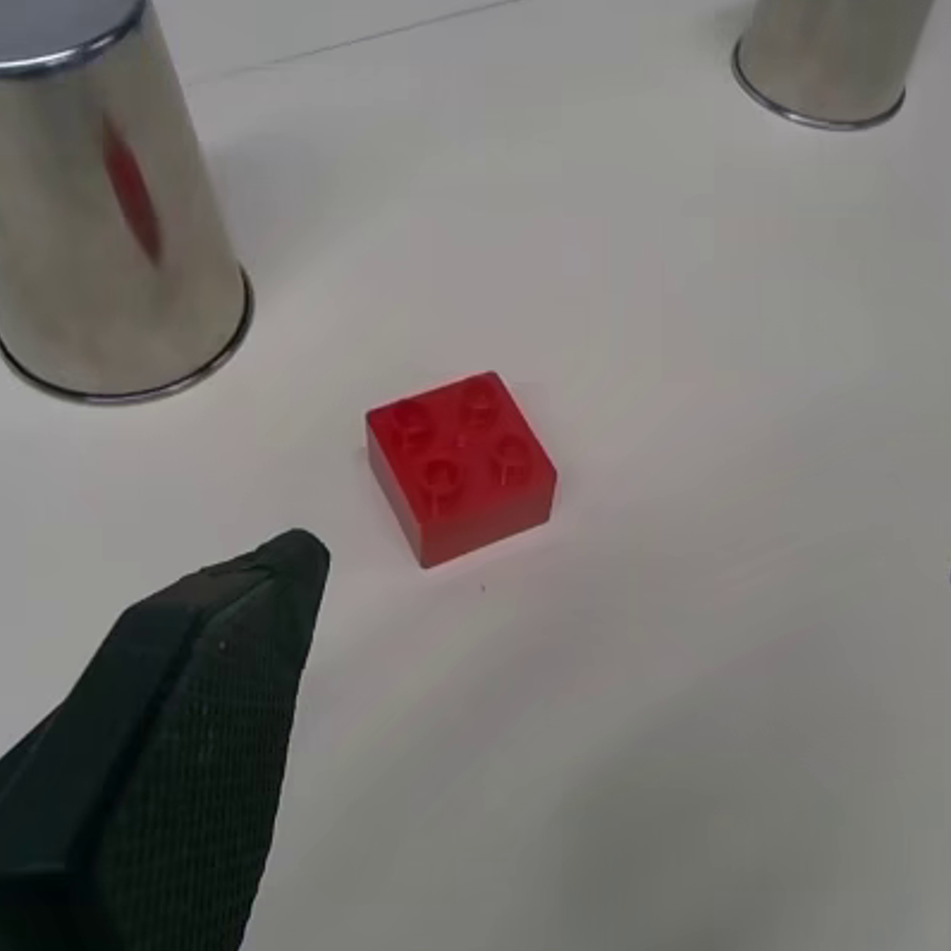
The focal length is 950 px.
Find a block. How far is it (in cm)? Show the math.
Location: (462, 469)
Opposite edges: (433, 390), (492, 541)
Apparent size = √((492 - 433)² + (541 - 390)²) = 162 px
Actual size ≈ 3.5 cm
Depth = focal length · actual size / apparent size = 950 · 3.5 / 162 = 20.5 cm
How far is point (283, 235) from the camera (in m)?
0.245
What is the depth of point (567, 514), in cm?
20.9
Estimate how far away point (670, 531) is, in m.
0.208
